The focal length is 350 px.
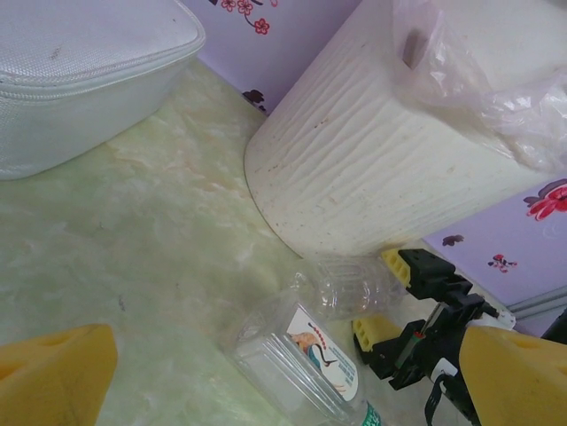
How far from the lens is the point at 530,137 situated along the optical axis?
0.792 ft

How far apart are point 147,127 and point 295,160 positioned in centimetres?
14.9

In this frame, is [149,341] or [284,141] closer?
[149,341]

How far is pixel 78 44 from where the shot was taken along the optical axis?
0.211 m

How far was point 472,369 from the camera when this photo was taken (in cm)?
8.9

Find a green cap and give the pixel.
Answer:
(371, 416)

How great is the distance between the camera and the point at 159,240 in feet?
0.935

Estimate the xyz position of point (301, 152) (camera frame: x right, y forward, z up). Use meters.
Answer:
(0.017, 0.335, 0.058)

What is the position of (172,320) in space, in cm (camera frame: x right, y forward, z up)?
(-8.3, 25.7, -8.0)

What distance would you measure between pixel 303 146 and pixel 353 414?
22.7cm

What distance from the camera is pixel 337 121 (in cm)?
30.3

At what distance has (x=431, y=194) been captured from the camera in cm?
29.8

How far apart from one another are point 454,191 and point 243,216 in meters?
0.202

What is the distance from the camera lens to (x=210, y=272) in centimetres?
30.3

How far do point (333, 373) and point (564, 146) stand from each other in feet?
0.768

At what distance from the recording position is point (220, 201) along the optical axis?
1.166ft

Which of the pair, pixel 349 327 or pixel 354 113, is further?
pixel 349 327

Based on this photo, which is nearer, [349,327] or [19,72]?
[19,72]
